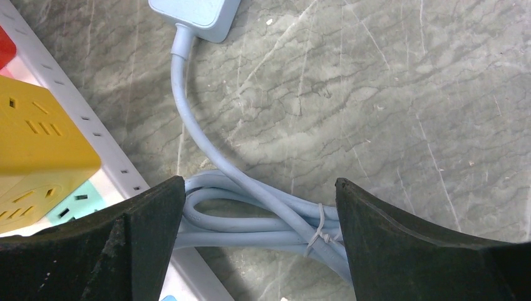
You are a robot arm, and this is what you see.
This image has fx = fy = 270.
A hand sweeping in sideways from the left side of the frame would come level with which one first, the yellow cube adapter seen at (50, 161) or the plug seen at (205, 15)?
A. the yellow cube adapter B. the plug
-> A
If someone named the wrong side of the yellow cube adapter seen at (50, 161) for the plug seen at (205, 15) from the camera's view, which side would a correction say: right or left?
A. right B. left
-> A
